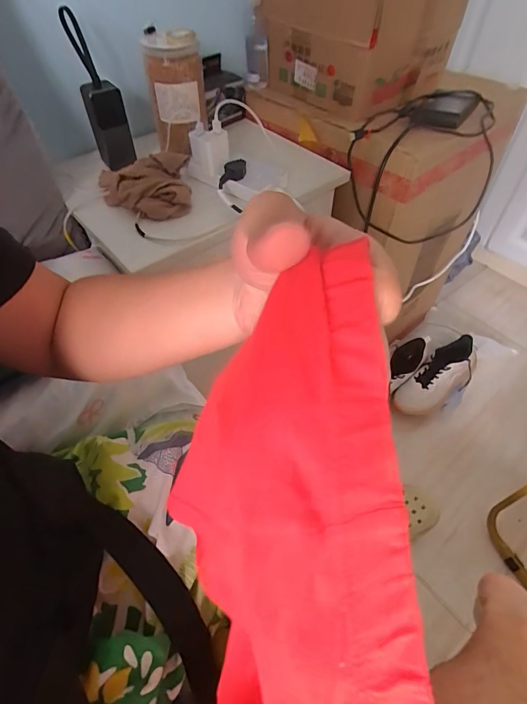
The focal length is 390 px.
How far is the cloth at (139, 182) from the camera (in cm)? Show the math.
Edges: (98, 186), (189, 186)
Actual size ≈ 15.3 cm
Apparent size = 189 - 98 = 91 px
Depth = focal length * actual size / apparent size = 390 * 15.3 / 91 = 65.6 cm
